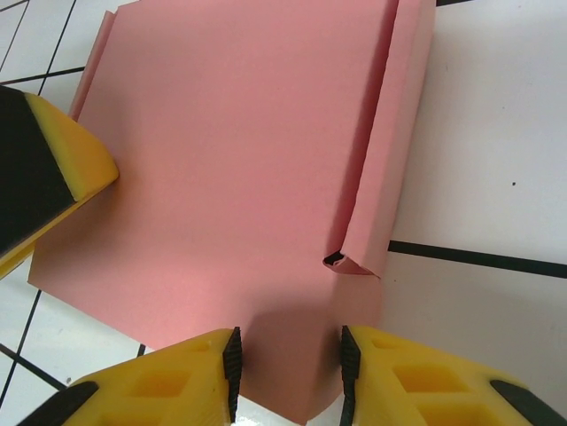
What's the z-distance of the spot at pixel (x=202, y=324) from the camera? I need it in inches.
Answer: 4.1 inches.
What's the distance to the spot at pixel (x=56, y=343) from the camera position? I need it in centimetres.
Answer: 19.3 centimetres.
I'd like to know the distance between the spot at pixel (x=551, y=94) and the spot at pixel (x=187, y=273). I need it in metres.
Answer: 0.130 metres.
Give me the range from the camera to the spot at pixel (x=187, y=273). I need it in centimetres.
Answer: 11.1 centimetres.
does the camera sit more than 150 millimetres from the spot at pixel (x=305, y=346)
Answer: Nope.
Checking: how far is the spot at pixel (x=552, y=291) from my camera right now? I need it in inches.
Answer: 3.8 inches.
